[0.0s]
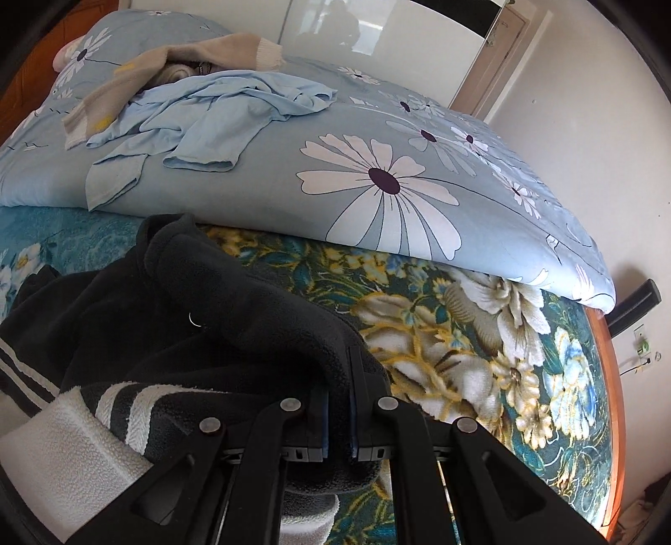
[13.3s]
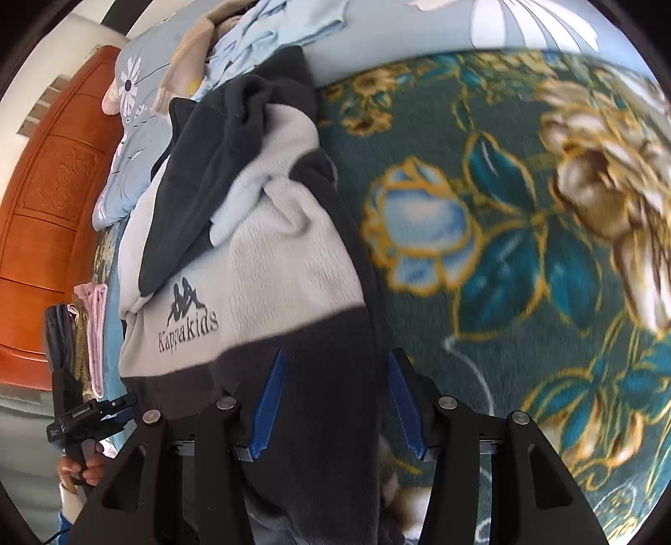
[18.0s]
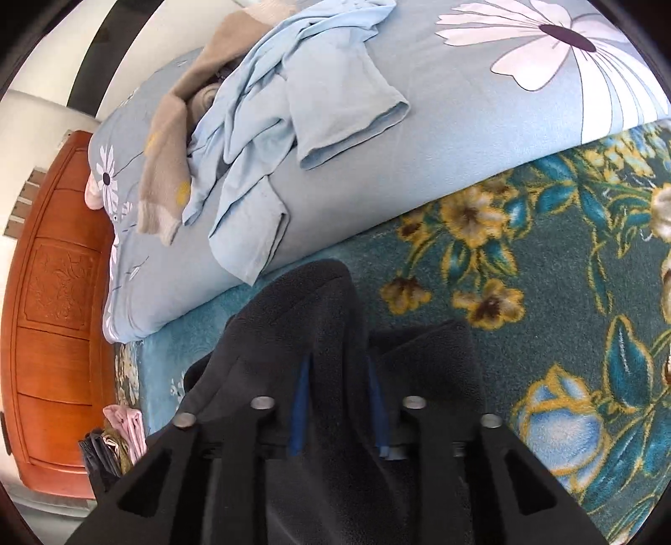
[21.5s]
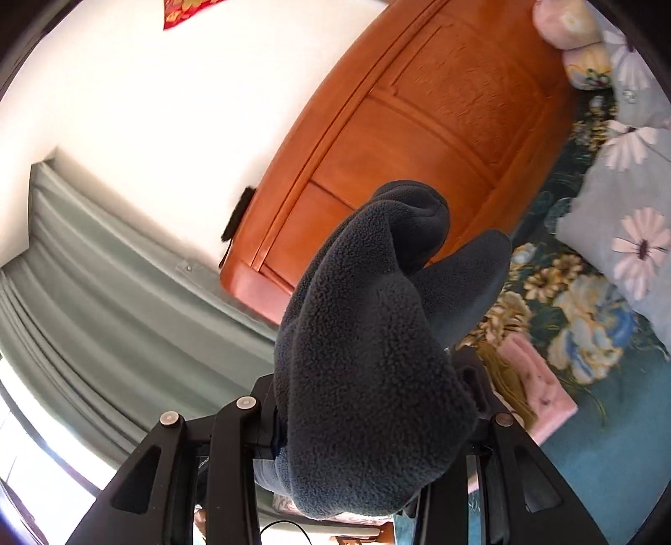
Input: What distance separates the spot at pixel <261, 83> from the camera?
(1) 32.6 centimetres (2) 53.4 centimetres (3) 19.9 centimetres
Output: (2) 53.4 centimetres
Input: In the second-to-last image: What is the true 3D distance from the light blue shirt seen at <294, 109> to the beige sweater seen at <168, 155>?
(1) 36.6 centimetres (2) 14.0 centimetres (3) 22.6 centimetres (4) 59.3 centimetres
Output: (3) 22.6 centimetres
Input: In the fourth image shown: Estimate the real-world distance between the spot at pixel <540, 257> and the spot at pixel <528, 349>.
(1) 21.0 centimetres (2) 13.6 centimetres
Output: (1) 21.0 centimetres
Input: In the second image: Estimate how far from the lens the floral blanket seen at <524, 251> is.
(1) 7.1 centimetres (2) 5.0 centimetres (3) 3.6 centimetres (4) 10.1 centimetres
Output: (4) 10.1 centimetres
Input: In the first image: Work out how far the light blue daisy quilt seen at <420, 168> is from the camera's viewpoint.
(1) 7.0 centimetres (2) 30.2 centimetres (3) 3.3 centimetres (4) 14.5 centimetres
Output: (2) 30.2 centimetres
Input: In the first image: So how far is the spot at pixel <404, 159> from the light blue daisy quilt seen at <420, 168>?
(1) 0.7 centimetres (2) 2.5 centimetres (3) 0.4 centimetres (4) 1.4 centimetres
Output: (2) 2.5 centimetres
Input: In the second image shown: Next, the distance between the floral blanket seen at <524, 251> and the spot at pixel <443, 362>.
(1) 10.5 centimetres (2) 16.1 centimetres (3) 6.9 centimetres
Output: (3) 6.9 centimetres
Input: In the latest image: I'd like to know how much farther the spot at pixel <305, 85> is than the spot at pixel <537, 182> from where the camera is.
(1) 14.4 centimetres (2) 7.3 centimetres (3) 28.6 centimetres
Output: (2) 7.3 centimetres
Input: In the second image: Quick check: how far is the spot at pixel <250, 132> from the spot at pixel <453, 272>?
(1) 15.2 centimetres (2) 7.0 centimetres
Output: (1) 15.2 centimetres
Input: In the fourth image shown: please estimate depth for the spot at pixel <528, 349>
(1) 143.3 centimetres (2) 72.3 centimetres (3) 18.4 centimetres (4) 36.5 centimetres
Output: (4) 36.5 centimetres
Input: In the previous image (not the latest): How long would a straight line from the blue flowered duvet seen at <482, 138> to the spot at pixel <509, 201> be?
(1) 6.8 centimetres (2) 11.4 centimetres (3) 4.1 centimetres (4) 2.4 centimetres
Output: (3) 4.1 centimetres
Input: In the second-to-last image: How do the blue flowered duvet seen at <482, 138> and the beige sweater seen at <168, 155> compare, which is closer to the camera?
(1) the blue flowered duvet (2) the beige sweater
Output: (1) the blue flowered duvet
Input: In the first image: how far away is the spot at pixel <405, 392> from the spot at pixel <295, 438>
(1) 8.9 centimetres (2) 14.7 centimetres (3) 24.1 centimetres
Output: (2) 14.7 centimetres
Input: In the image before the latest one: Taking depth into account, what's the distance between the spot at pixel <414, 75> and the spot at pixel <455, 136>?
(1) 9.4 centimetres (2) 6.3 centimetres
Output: (2) 6.3 centimetres
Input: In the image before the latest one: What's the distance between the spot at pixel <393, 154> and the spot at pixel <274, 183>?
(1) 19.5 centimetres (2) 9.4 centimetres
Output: (2) 9.4 centimetres
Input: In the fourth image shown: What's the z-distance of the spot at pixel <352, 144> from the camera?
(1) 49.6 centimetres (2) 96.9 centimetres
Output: (1) 49.6 centimetres
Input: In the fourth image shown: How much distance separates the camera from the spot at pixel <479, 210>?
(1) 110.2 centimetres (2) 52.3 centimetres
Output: (2) 52.3 centimetres
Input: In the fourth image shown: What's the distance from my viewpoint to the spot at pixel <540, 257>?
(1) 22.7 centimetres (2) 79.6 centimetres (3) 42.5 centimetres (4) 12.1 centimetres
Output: (3) 42.5 centimetres
